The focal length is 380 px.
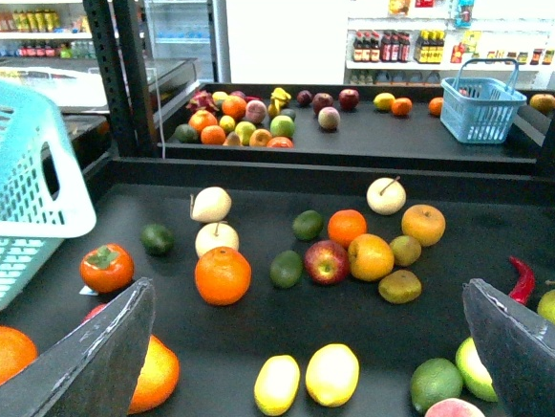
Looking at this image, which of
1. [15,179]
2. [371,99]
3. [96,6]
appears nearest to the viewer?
[15,179]

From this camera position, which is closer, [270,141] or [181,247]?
[181,247]

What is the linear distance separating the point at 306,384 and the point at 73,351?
0.501 metres

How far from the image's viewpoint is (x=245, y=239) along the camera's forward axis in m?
0.843

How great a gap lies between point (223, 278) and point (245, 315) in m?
0.080

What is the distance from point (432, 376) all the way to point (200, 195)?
23.46 inches

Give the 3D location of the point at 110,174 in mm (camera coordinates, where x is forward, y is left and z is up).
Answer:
(1035, 458, 93)

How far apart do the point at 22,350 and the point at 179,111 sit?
109.7cm

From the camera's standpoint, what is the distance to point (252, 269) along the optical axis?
75.5cm

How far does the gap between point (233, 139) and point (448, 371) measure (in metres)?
0.927

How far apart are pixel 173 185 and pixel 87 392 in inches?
40.12

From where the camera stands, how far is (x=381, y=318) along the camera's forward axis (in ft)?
2.105

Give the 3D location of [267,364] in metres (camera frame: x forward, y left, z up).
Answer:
(0.523, 0.013, -0.215)

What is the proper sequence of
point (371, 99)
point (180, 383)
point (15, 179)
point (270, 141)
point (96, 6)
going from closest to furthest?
point (180, 383), point (15, 179), point (96, 6), point (270, 141), point (371, 99)

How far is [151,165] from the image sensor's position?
3.386ft

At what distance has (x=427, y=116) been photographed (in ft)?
5.249

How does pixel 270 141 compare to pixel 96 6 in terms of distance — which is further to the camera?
pixel 270 141

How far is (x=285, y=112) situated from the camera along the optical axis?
1.617m

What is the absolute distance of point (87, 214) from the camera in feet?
1.576

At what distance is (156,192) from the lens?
3.358ft

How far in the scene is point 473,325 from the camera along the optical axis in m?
0.098

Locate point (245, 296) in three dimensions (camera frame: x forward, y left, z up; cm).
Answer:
(69.0, 5.7, -15.9)

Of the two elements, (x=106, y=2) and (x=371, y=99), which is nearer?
(x=106, y=2)
